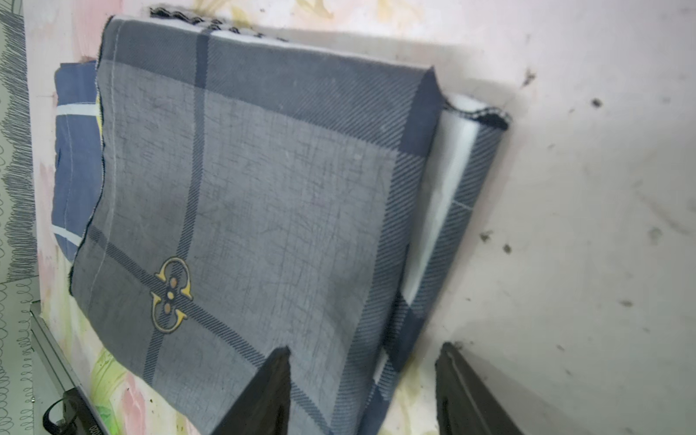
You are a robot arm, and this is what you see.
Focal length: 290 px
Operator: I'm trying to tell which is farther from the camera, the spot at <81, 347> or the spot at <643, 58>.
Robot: the spot at <81, 347>
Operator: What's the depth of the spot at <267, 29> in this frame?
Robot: about 13 cm
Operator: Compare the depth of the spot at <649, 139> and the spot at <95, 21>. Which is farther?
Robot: the spot at <95, 21>
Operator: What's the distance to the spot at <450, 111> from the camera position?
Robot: about 8 cm
